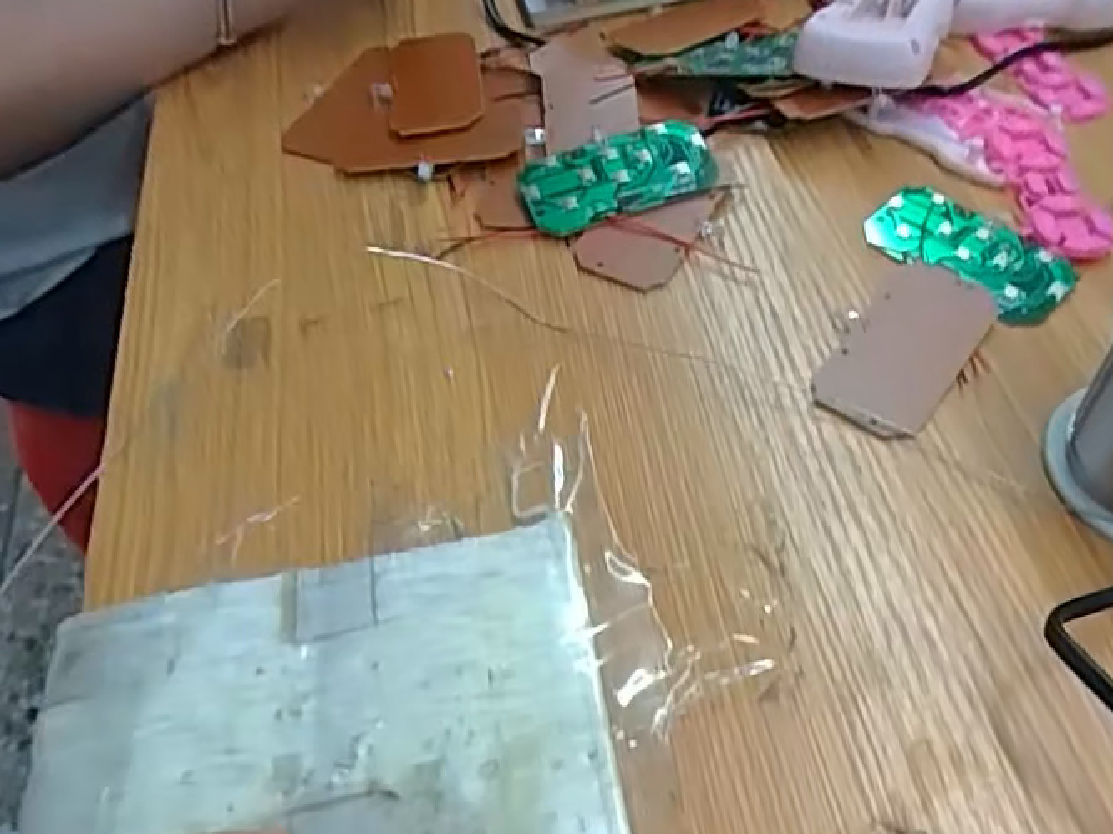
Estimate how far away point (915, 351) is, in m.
0.312
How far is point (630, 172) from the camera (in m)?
0.359
